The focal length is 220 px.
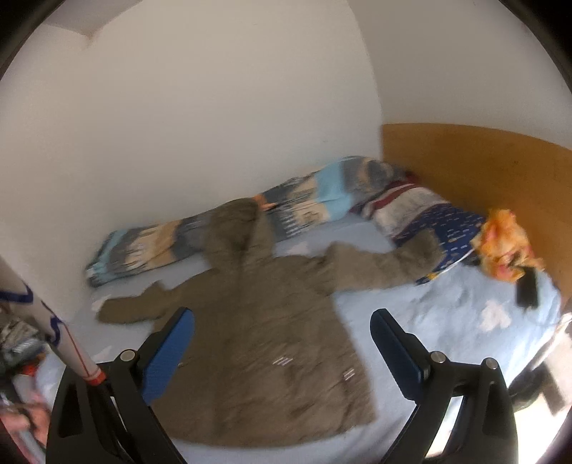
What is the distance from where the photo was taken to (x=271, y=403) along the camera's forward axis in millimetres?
310

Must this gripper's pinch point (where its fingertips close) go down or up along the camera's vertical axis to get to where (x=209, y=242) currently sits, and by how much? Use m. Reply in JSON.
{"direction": "up", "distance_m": 0.052}

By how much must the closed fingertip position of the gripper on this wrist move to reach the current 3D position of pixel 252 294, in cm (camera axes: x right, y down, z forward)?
(-8.4, 9.7, 46.4)

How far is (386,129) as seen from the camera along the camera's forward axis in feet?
3.834

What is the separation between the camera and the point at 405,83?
33.09 inches

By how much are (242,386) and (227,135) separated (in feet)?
4.213

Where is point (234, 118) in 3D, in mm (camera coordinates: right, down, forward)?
(-287, -772, 1139)

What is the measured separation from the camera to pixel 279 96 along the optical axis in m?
1.100

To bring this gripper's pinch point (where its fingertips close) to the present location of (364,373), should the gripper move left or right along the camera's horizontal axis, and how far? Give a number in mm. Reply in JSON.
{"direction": "right", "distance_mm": 144}

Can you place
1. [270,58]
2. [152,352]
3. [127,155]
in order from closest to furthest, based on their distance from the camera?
[152,352] → [270,58] → [127,155]

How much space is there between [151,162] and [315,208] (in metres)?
1.115

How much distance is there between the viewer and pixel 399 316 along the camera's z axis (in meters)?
0.449

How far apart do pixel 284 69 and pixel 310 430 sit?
5.143ft

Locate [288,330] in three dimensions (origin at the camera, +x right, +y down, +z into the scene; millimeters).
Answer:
(13, 183, 456)

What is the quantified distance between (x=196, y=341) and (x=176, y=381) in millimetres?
119

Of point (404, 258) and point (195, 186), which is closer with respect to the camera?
point (404, 258)

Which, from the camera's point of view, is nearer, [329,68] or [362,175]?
[362,175]

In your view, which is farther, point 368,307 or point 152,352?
point 368,307

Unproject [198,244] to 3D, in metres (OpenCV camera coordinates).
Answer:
(-0.393, -0.011, 0.981)

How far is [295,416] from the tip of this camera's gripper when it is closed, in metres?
0.287

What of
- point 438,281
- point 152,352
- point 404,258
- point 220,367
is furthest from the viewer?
point 404,258

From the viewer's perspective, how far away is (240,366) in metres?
0.389

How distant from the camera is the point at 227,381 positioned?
0.358 metres

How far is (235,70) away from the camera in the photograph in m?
0.989

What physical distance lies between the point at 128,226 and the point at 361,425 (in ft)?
5.464

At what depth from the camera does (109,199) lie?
118.6 centimetres

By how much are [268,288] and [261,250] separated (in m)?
0.213
